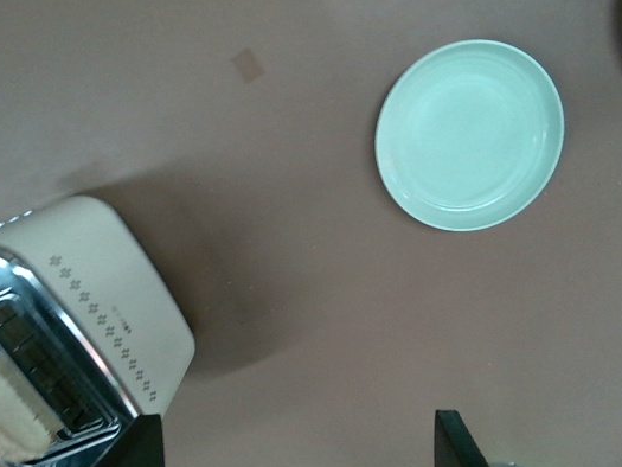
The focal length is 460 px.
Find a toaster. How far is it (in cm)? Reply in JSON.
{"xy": [78, 304], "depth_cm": 40.2}
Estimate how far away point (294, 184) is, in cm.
52.5
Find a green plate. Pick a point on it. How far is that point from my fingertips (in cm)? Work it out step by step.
Where the fingertips would meet: at (301, 422), depth ≈ 16.4 cm
Green plate: at (468, 134), depth ≈ 49.9 cm
Forward = object depth − fingertip depth = 49.9 − 16.4 = 33.5 cm
Right of the fingertips ≈ 16.0 cm
Down from the fingertips ≈ -18.7 cm
Distance = √(forward² + right² + down²) = √(33.5² + 16.0² + (-18.7)²) = 41.6 cm
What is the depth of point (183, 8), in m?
0.46
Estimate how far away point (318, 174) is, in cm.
52.2
